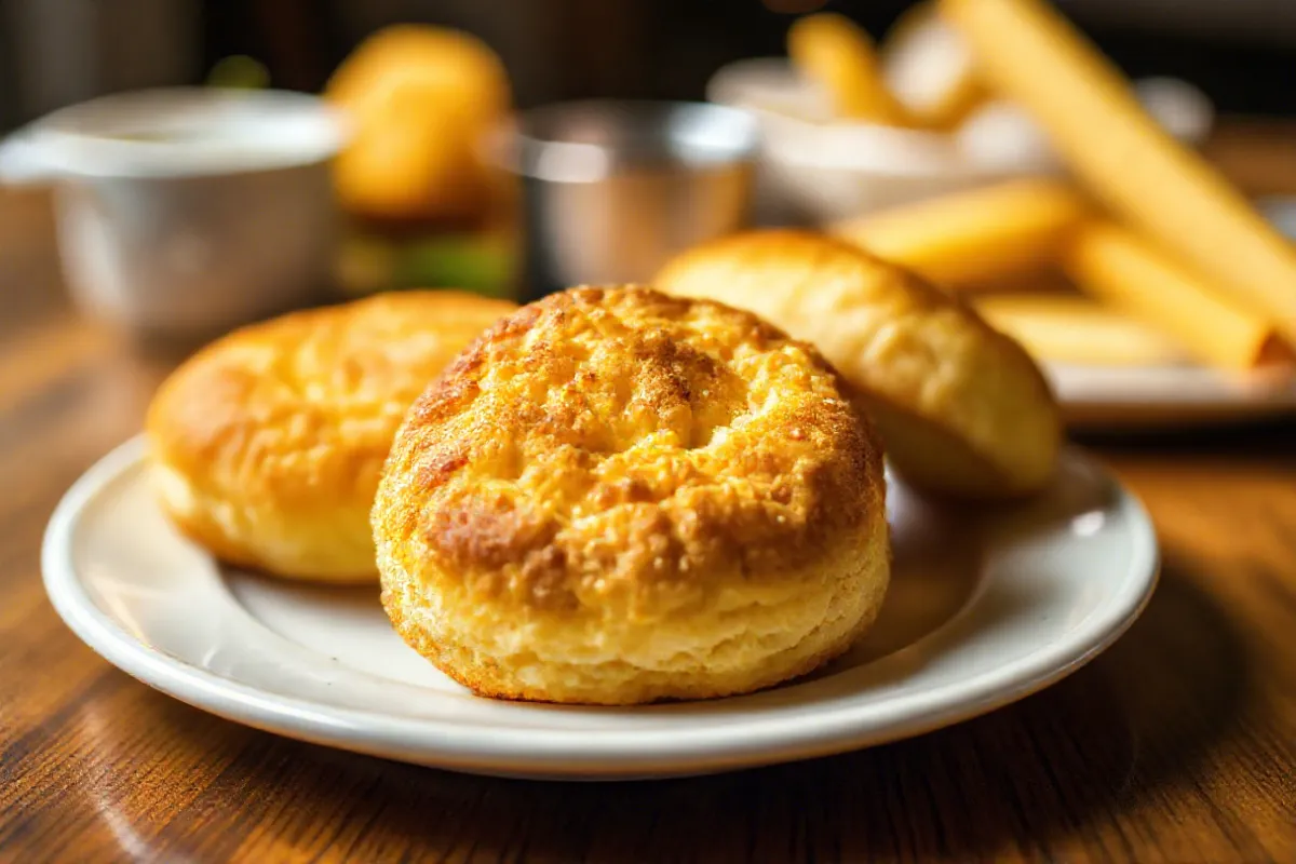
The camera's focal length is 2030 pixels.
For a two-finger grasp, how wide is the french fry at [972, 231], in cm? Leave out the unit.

2.2

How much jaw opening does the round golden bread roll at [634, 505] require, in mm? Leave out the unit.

75

